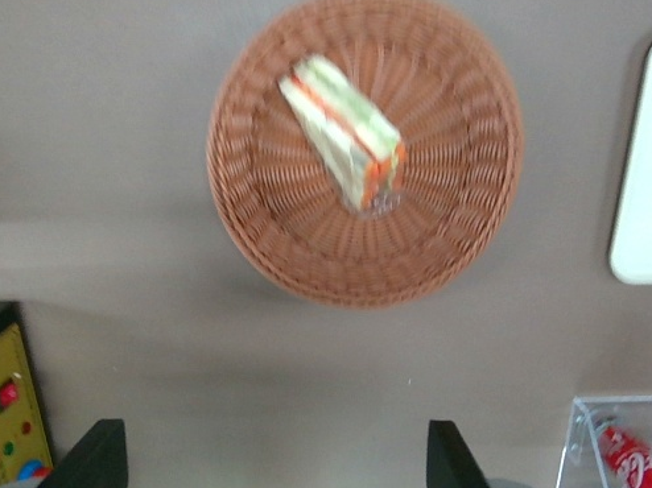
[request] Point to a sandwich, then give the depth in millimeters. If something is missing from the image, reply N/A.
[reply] (342,144), 420 mm
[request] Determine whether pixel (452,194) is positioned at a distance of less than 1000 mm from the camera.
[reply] Yep
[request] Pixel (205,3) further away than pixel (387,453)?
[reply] Nope
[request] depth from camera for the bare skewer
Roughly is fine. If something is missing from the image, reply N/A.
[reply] N/A
